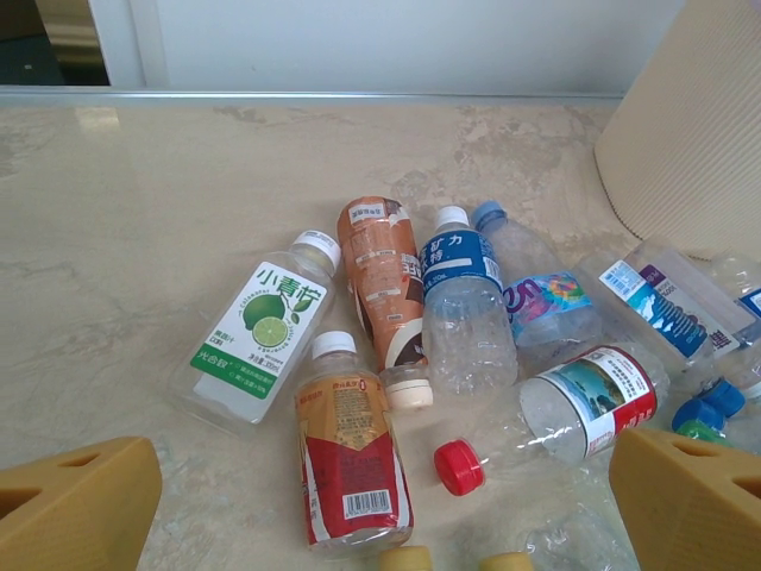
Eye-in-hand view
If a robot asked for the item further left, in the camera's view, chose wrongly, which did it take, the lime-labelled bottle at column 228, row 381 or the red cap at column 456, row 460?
the red cap
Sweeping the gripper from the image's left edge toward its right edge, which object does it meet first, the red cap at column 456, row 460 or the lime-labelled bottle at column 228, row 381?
the lime-labelled bottle
